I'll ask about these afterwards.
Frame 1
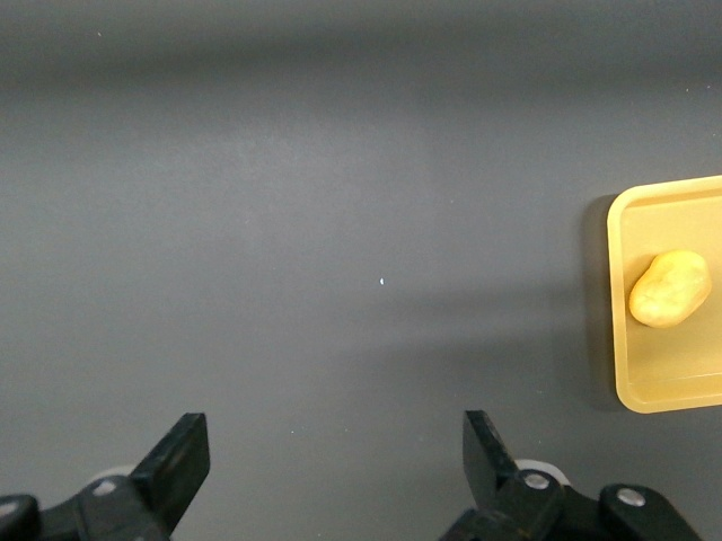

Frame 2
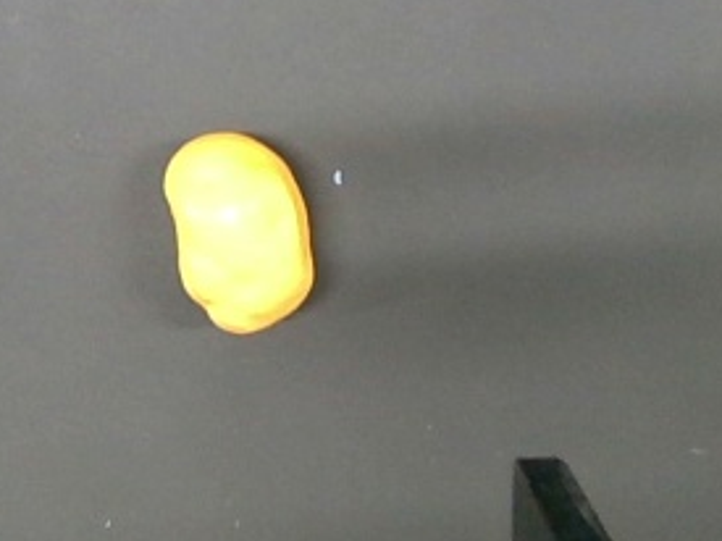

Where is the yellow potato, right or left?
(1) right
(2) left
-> (2) left
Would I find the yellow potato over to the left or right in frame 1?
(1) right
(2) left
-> (1) right
